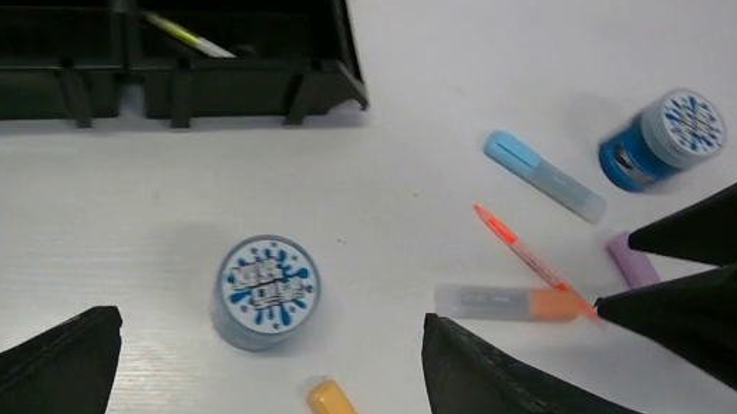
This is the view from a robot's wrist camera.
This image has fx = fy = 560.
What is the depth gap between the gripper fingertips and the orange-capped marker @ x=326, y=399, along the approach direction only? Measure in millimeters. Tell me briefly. About 89 mm, forward only.
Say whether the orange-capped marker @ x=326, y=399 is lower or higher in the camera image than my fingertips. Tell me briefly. In the camera image, the orange-capped marker @ x=326, y=399 appears lower than the fingertips.
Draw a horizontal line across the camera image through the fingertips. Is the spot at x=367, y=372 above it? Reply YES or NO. NO.
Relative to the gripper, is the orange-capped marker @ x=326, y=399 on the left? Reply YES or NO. NO
